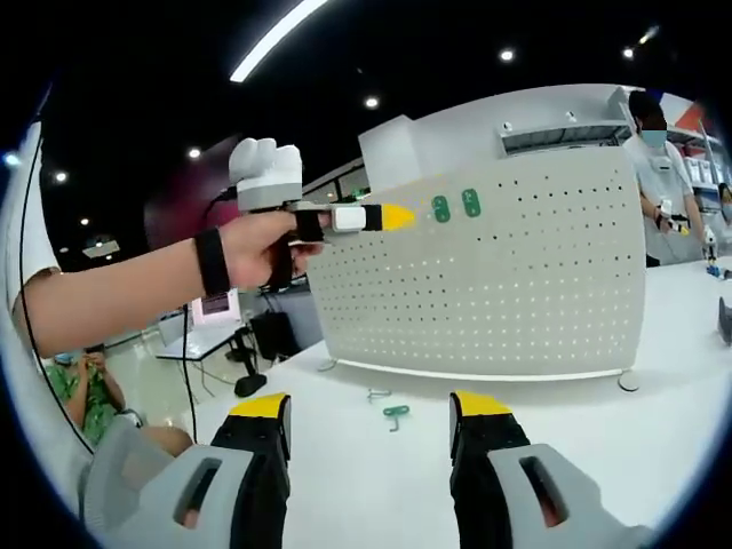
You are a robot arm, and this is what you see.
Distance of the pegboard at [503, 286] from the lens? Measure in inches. 13.4in from the camera.
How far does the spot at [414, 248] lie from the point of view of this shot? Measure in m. The camera is 0.416m from the spot at [414, 248].
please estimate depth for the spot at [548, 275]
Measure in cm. It's roughly 29.2cm from the lens.
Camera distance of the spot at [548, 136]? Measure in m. 1.500m or so.
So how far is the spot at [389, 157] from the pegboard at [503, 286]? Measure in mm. Estimated: 2771mm.
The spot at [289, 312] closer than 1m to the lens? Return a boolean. false
